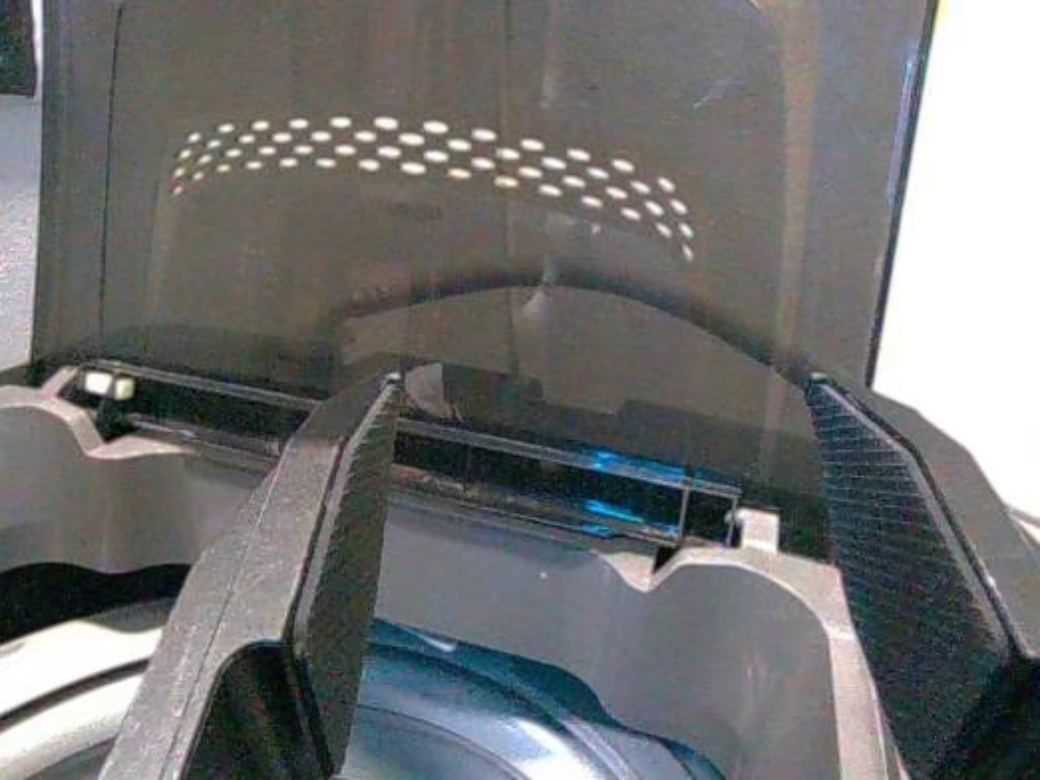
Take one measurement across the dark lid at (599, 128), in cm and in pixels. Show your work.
True span ≈ 41.6 cm
Edge pixels: (46, 33), (902, 181)
Span in the image = sqrt((902 - 46)^2 + (181 - 33)^2) = 869 px
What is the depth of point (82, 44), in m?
0.412
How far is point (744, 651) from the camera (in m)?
0.308
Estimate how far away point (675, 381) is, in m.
0.349
